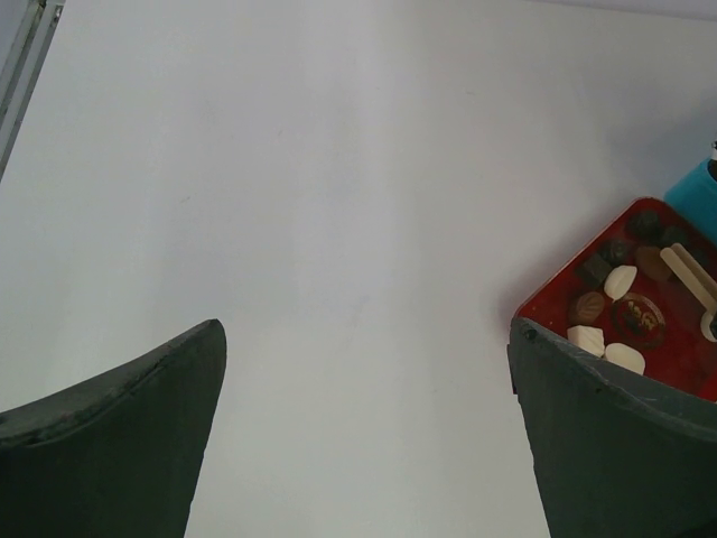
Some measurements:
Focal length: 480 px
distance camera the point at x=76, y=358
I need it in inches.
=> 14.5 in.
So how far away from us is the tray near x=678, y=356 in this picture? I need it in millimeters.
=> 423 mm.
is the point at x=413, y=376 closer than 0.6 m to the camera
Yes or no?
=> Yes.
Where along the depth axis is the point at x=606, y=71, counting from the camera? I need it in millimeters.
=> 569 mm.
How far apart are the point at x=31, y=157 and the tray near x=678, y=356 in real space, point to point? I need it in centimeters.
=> 60.8 cm.
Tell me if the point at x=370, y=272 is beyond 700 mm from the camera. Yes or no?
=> No.
